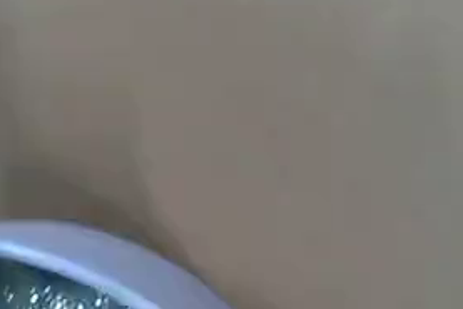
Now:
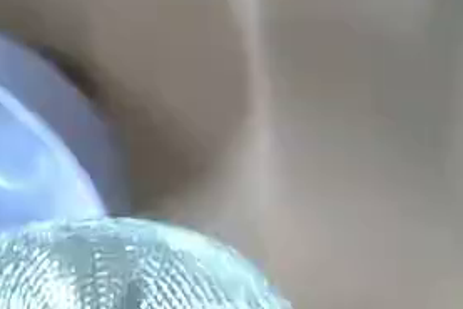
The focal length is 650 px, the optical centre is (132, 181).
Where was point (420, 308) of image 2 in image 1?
out of view
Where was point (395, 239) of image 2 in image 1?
out of view
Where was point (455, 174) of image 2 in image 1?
out of view
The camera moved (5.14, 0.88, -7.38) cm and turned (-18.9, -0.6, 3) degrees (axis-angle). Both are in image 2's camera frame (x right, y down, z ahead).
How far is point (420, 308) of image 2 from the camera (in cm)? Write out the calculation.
Same point in image 1: out of view, so can't triangulate
Depth ≈ 26.5 cm
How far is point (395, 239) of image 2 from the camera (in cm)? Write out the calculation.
Same point in image 1: out of view, so can't triangulate
Depth ≈ 25.0 cm
